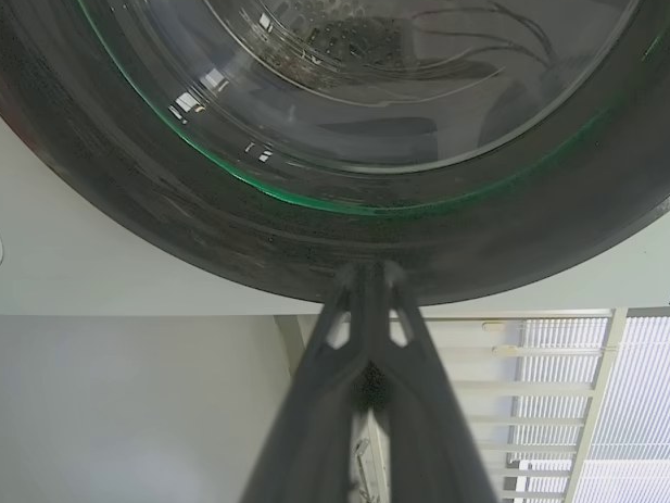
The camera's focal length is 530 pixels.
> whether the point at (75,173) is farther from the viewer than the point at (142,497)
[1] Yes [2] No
[2] No
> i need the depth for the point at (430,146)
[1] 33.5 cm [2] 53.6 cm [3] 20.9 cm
[1] 33.5 cm
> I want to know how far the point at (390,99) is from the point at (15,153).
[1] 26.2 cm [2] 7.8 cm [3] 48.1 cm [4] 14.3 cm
[1] 26.2 cm
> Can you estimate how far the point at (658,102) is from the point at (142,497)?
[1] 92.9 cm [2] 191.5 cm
[1] 92.9 cm
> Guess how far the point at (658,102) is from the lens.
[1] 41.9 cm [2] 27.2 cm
[2] 27.2 cm
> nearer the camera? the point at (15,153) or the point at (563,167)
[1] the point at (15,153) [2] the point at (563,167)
[2] the point at (563,167)
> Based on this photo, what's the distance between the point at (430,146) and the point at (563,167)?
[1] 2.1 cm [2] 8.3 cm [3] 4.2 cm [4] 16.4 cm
[2] 8.3 cm
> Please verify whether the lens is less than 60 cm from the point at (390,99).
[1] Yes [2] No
[1] Yes
